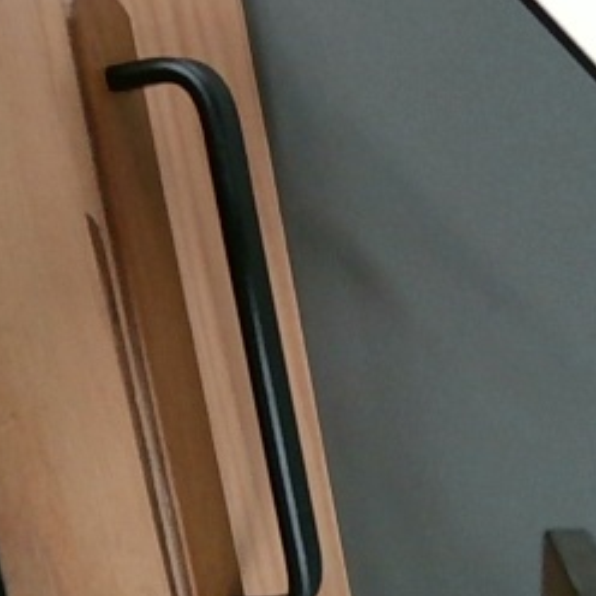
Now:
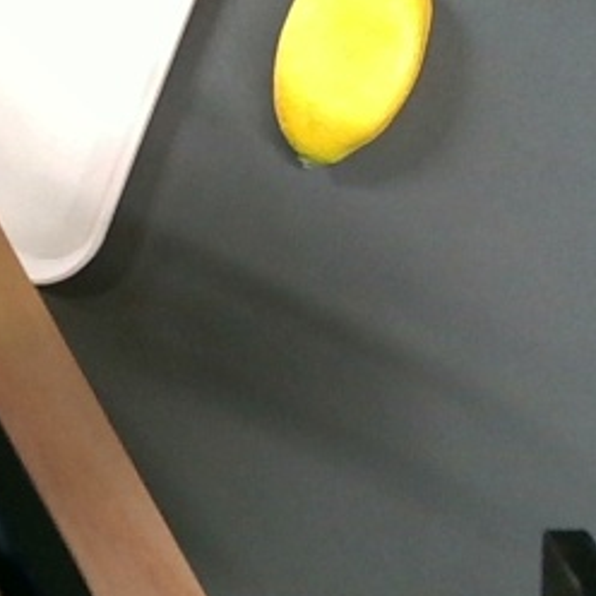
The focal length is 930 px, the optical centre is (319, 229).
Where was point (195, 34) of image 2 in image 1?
out of view
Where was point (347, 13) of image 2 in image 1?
out of view
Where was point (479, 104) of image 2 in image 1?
out of view
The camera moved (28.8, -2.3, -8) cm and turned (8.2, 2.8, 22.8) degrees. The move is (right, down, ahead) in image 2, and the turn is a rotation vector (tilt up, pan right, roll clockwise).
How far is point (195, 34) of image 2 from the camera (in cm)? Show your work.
Same point in image 1: out of view, so can't triangulate
Depth by eye: about 39.7 cm
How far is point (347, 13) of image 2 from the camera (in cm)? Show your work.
Same point in image 1: out of view, so can't triangulate
Depth by eye: about 34.5 cm
